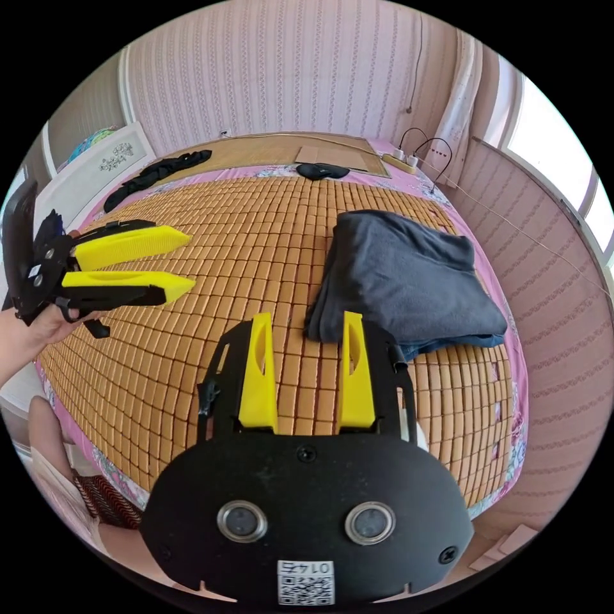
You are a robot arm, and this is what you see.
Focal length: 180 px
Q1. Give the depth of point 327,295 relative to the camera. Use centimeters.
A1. 25.9 cm

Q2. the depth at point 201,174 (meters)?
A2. 0.539 m

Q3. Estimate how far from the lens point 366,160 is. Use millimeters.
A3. 622 mm

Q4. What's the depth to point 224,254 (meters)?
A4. 0.318 m

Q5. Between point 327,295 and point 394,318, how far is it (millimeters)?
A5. 100 mm

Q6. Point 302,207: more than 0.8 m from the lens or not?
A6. No

